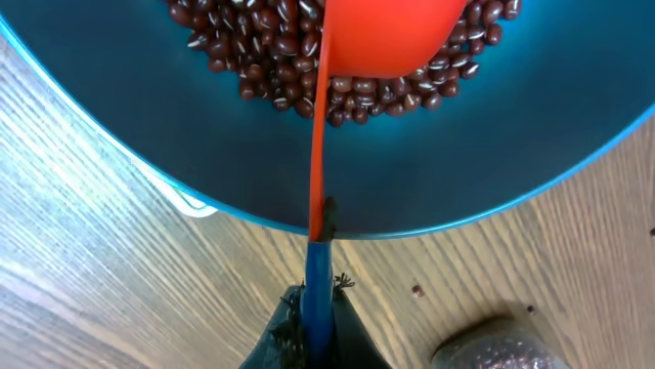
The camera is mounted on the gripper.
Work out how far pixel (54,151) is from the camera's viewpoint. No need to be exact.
Roughly 0.17 metres from the viewpoint.
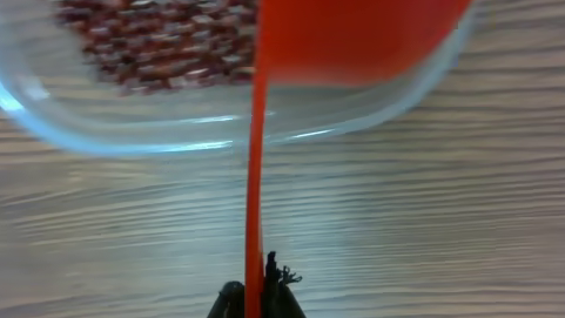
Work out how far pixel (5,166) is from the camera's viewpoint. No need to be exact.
Roughly 0.23 metres from the viewpoint.
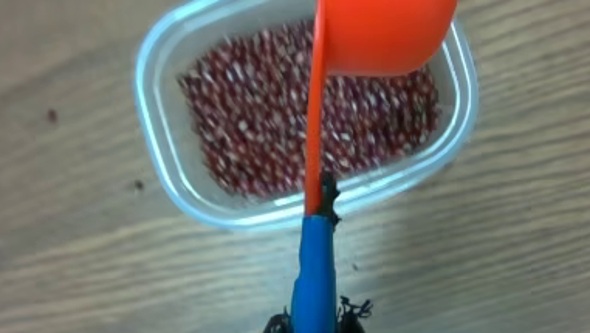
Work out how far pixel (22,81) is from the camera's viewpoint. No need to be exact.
Roughly 0.34 metres from the viewpoint.
